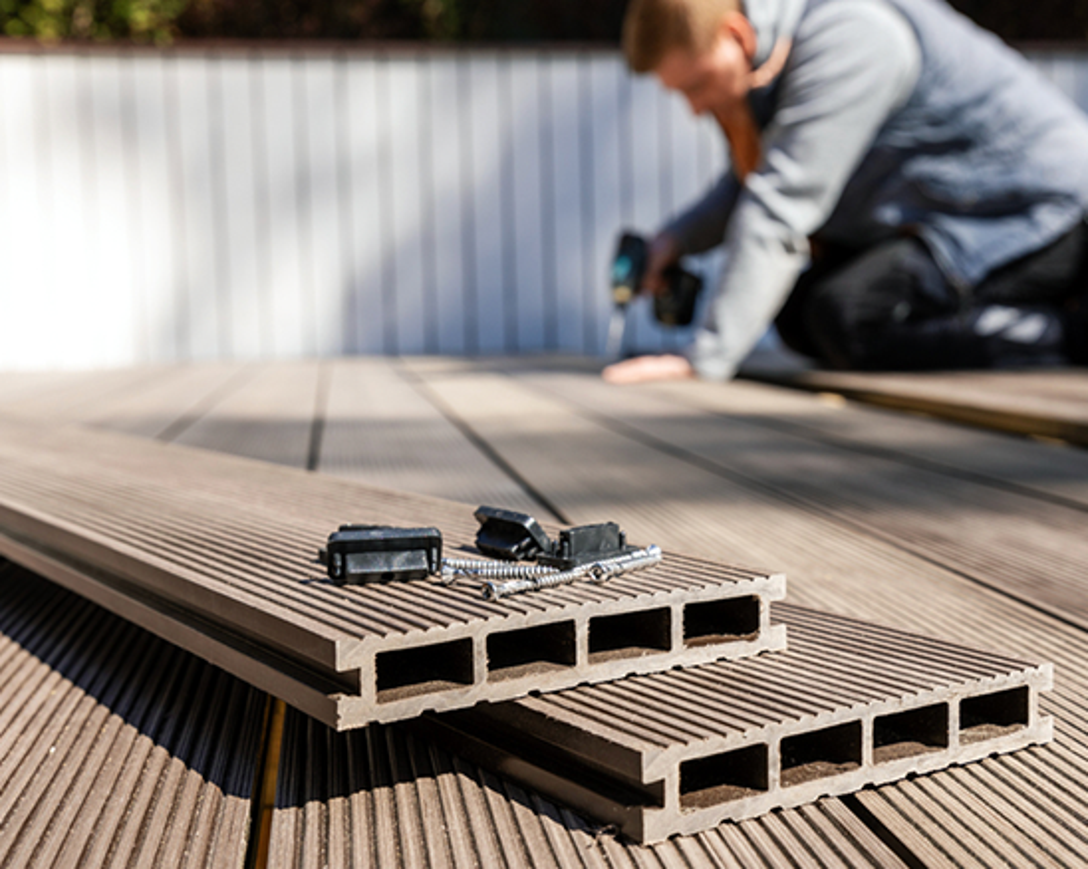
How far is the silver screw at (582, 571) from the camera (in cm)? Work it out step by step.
Edges: (482, 595), (661, 555)
Physical size ≈ 9.8 cm
Apparent size = √((661 − 482)² + (595 − 555)²) = 183 px
Focal length ≈ 1130 px
Depth = focal length × physical size / apparent size = 1130 × 9.8 / 183 = 60.5 cm
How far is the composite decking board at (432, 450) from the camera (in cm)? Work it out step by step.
Edges: (318, 465), (540, 506)
Physical size ≈ 32.1 cm
Apparent size = √((540 − 318)² + (506 − 465)²) = 226 px
Depth = focal length × physical size / apparent size = 1130 × 32.1 / 226 = 160.5 cm
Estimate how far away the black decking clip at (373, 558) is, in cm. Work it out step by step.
Edges: (320, 554), (441, 554)
Physical size ≈ 6.4 cm
Apparent size = 441 − 320 = 121 px
Depth = focal length × physical size / apparent size = 1130 × 6.4 / 121 = 59.8 cm
